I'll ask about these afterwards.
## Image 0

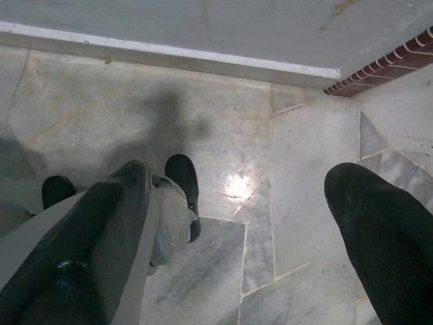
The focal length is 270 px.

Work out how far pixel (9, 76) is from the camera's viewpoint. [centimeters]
62.0
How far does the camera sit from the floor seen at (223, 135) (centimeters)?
63.5
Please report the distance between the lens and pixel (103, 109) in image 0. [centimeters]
62.5
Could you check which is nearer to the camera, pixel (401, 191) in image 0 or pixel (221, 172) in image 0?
pixel (401, 191) in image 0
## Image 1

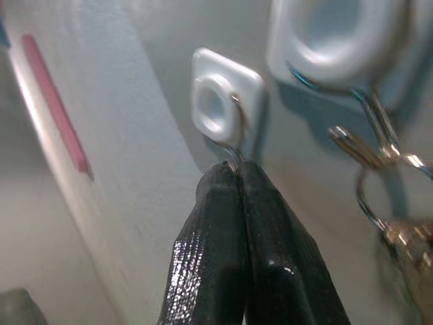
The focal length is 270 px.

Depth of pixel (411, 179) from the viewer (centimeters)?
6.6
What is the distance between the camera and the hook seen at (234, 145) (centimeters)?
12.1
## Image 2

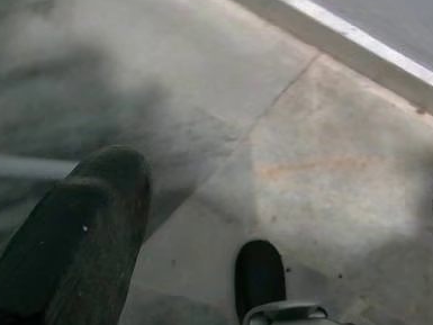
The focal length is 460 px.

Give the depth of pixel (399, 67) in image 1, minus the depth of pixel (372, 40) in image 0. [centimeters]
-33.8
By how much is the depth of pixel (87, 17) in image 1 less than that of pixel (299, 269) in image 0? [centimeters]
39.4
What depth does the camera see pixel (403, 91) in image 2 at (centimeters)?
65.6
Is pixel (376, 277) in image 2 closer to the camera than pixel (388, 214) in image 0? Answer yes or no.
No.
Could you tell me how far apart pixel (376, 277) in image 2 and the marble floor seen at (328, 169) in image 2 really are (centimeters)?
17.0
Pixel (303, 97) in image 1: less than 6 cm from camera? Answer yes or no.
No.
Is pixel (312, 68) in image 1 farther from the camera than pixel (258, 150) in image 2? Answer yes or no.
No.
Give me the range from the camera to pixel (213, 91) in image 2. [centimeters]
69.7
